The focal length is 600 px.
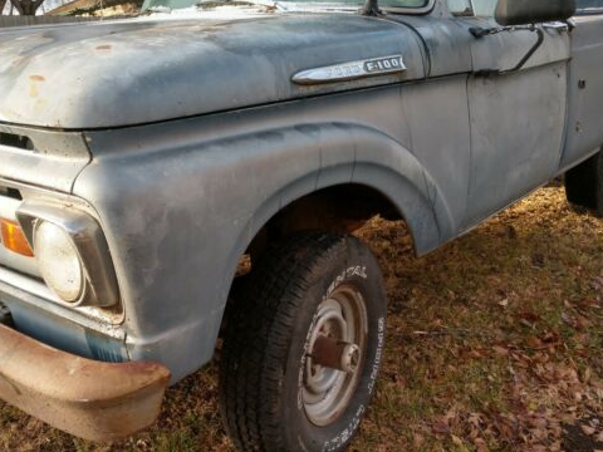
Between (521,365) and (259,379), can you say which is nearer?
(259,379)

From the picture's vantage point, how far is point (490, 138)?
109 inches

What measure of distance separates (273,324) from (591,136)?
9.67 ft

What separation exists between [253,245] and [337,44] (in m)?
0.78

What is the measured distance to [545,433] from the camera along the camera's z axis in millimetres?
2521

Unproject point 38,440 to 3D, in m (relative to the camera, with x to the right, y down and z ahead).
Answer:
(-1.05, 0.85, 2.41)

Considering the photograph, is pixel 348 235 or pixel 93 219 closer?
pixel 93 219

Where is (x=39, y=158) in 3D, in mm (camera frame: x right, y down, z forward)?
(-663, -170, 1495)

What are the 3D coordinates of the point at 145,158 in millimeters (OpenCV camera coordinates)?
(-381, -164, 1444)

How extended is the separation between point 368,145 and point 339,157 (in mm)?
170

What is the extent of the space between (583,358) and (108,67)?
265 centimetres

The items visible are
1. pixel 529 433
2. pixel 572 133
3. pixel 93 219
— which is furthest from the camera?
pixel 572 133

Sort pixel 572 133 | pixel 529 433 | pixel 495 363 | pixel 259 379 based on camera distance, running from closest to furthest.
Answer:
pixel 259 379
pixel 529 433
pixel 495 363
pixel 572 133

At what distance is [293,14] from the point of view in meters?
2.38

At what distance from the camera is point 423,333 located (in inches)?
125

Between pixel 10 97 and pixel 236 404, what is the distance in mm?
1131

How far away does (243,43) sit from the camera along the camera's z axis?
1.75 m

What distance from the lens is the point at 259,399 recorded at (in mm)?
1887

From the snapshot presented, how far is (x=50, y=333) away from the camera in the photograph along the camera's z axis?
1661 millimetres

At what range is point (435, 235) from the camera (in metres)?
2.51

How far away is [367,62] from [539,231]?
2992 mm

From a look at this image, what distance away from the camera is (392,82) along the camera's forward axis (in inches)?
85.2
